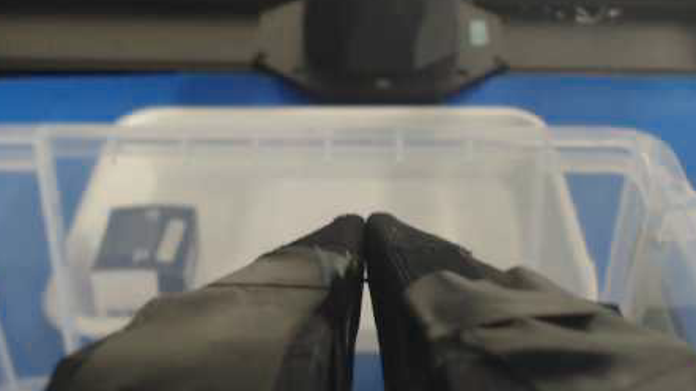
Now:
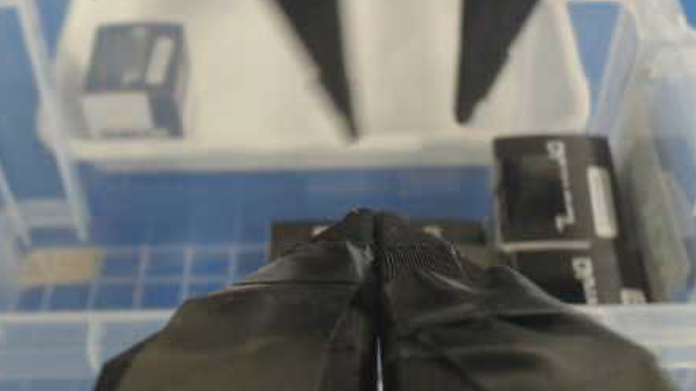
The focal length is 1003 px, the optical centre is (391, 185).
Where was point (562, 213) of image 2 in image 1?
hidden
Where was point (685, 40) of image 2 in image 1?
[692, 203]
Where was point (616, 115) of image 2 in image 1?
[626, 288]
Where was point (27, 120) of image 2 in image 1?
[36, 295]
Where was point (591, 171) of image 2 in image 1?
hidden
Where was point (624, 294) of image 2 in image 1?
out of view
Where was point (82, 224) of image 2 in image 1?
out of view
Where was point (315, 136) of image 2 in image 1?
hidden
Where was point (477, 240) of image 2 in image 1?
out of view
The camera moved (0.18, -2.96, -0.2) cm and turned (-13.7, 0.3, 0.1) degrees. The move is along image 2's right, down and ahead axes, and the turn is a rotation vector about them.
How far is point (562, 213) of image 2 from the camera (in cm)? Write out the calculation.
Same point in image 1: hidden, so can't triangulate
Estimated depth ≈ 39.9 cm
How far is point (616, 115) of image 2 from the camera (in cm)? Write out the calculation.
Same point in image 1: (626, 288)
Lens distortion: small
With the camera's turn undone = (626, 288) rotated by (13.7, -0.3, -0.1) degrees = (621, 47)
Shift in y = 47 - 115 = -68 px
Pixels from centre = 47 - 185 = -138 px
Depth = (focal length × move down - pixels from centre × move ahead) / shift = (1003 × (-2.96) - (-138) × (-0.2)) / (-68) = (-2968.88 - 27.6) / (-68) = -2996.48 / (-68) = 44.1 cm
